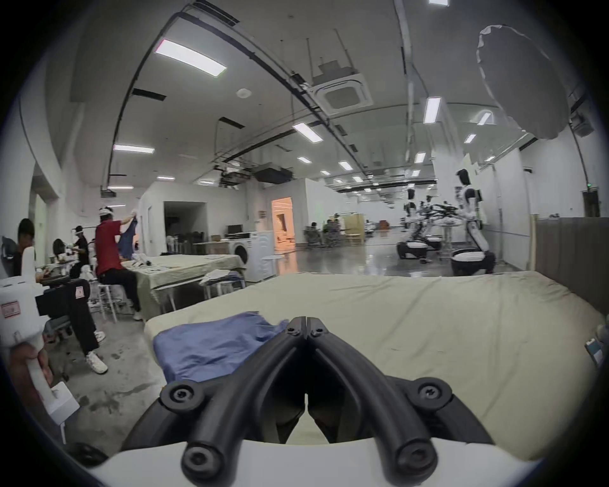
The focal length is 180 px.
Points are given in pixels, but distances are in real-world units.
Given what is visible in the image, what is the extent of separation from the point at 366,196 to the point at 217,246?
7.483 meters

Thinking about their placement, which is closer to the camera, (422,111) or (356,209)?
(422,111)

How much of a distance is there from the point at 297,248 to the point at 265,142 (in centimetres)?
458.0

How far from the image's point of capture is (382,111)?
5.422 m

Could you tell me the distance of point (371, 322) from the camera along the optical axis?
578mm

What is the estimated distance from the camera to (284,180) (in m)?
8.140

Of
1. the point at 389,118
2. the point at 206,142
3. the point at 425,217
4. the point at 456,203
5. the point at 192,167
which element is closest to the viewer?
the point at 425,217

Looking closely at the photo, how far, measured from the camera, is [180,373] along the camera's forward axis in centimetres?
32.2

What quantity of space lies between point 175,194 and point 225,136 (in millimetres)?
3357

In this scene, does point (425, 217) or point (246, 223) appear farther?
point (246, 223)

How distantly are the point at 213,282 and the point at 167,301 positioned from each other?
72.7 centimetres

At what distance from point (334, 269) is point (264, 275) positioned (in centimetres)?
156.8

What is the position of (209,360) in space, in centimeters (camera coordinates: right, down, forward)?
(-26.4, 32.3, 38.9)

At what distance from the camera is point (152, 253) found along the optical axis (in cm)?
529.1

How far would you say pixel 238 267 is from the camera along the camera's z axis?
84.37 inches

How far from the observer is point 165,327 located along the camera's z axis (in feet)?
1.806

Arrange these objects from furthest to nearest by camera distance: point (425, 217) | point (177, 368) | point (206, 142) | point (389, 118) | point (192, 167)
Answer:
point (192, 167) → point (206, 142) → point (389, 118) → point (425, 217) → point (177, 368)

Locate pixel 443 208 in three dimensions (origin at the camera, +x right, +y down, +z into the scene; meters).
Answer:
(1.947, -0.490, 2.017)

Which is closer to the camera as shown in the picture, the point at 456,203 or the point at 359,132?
the point at 456,203

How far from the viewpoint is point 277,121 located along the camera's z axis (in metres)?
6.133

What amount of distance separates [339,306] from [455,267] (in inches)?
96.39

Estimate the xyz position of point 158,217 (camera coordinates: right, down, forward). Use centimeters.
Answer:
(-535.6, -98.0, 518.0)

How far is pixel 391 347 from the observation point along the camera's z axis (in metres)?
0.412
